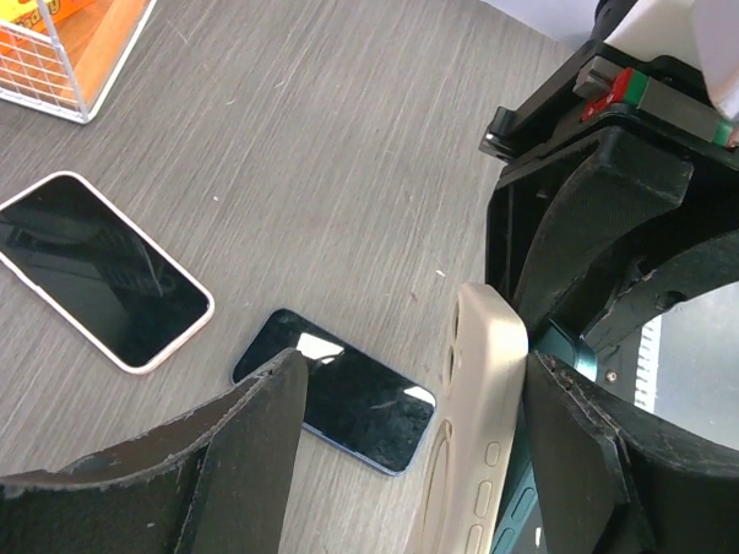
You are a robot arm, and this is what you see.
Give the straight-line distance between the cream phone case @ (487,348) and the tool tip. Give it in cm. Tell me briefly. Approximately 1.9 cm.
